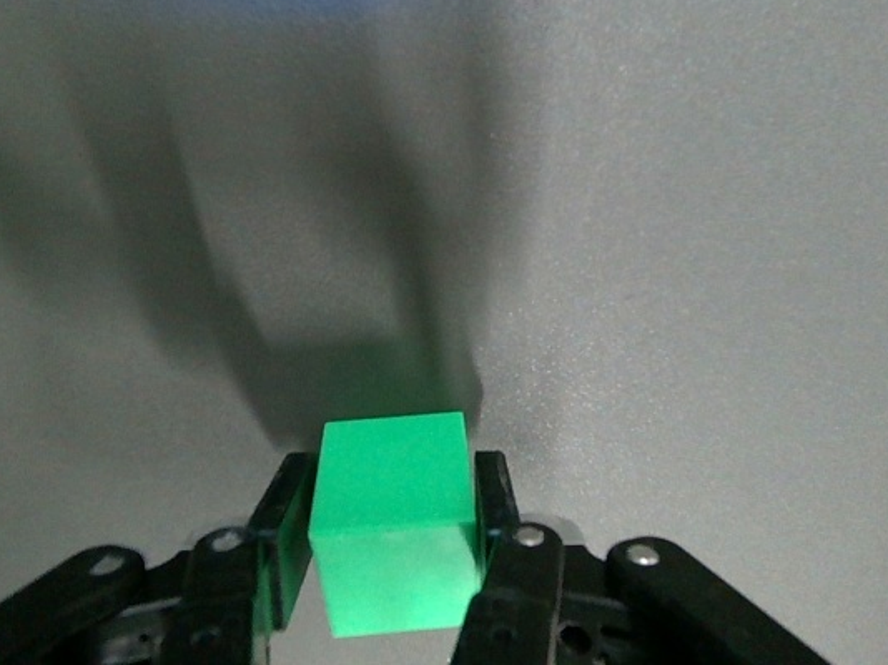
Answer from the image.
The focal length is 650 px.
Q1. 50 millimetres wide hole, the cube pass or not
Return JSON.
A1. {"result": true}

